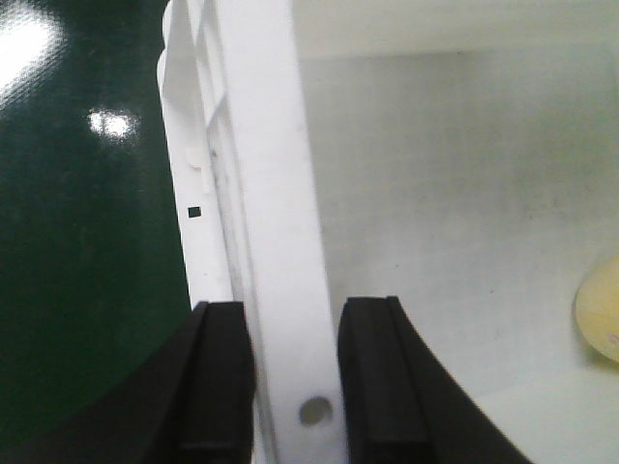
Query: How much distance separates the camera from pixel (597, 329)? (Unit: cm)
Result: About 34.5 cm.
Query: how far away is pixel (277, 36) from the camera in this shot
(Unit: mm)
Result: Its depth is about 113 mm.
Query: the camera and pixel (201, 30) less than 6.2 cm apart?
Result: No.
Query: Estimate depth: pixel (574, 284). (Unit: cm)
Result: Approximately 37.9 cm.
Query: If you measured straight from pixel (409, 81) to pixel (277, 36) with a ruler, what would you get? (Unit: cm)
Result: approx 25.4 cm
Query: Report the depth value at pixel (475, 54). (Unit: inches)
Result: I'd say 14.1 in.
